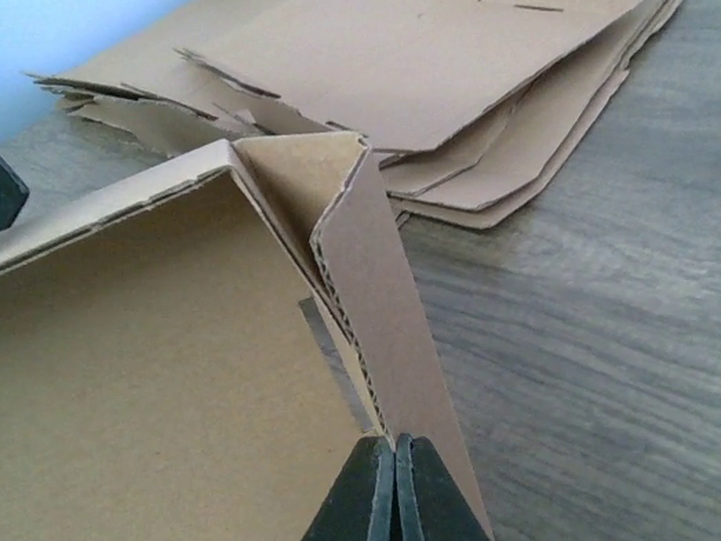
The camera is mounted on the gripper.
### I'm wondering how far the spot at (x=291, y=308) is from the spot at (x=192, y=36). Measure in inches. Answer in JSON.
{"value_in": 23}

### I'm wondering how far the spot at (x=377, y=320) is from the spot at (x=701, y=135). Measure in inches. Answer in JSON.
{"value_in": 11}

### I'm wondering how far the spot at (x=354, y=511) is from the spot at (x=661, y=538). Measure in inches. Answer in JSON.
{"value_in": 6}

